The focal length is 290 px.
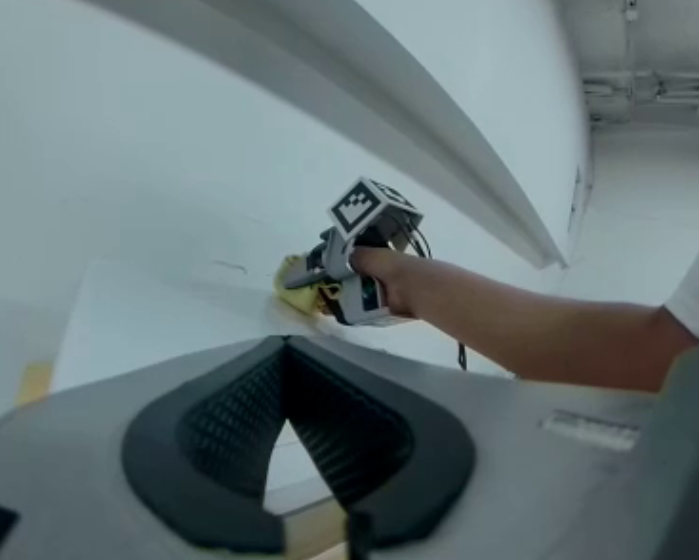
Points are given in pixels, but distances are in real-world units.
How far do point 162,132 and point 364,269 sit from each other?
1.261ft

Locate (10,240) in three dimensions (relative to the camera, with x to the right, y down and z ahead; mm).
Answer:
(-499, -20, 246)

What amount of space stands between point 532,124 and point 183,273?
1.337m

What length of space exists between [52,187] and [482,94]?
99.2 centimetres

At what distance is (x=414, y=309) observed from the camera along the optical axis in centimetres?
30.9

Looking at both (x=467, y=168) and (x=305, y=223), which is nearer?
(x=305, y=223)

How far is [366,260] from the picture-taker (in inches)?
12.62

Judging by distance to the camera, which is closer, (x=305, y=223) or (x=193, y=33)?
(x=193, y=33)

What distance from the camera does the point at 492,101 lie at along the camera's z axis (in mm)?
720

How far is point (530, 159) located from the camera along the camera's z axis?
3.527ft

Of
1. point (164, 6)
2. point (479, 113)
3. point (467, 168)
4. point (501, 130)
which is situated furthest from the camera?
point (467, 168)

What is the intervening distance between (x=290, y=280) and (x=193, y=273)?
0.724ft

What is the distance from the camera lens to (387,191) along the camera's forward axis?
33.4 centimetres

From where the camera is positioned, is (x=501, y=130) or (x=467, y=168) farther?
(x=467, y=168)

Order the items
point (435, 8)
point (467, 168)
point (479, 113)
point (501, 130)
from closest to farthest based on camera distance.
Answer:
point (435, 8) → point (479, 113) → point (501, 130) → point (467, 168)

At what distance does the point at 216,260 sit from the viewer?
502mm

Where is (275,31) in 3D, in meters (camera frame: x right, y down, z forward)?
(-0.123, -0.478, 0.407)

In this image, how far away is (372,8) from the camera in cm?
35.8

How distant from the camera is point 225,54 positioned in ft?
1.210

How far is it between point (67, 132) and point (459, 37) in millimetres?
853

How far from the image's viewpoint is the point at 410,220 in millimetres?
335

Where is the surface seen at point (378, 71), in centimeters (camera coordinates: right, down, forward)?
(8.8, -46.1, 54.7)

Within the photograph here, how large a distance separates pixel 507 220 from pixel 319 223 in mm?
1312
